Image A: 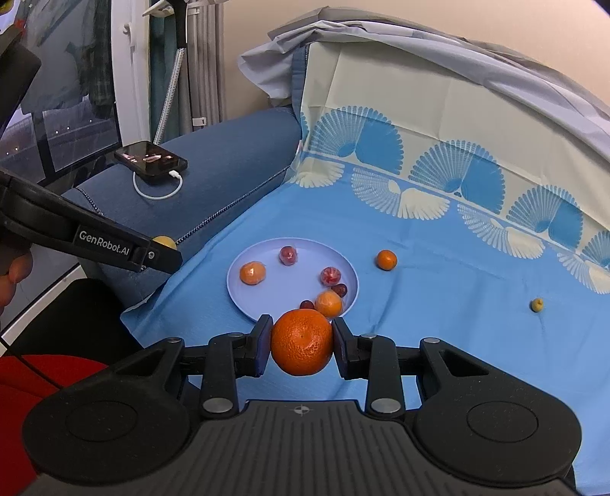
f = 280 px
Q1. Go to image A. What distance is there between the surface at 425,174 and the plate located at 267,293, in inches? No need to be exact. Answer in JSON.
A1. {"estimate_in": 21}

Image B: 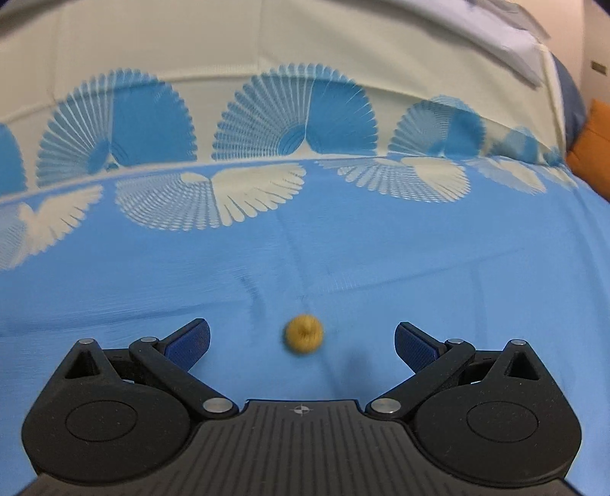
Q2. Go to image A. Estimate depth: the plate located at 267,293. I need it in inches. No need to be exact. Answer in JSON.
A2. {"estimate_in": 17}

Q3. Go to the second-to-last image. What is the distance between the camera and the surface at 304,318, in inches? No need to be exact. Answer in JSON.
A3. {"estimate_in": 5}

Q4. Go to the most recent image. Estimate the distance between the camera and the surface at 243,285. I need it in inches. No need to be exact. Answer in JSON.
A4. {"estimate_in": 9}

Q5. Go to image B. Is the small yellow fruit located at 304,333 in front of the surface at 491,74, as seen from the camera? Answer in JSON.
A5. {"estimate": true}

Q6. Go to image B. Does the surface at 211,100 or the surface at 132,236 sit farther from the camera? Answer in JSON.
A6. {"estimate": "surface at 211,100"}

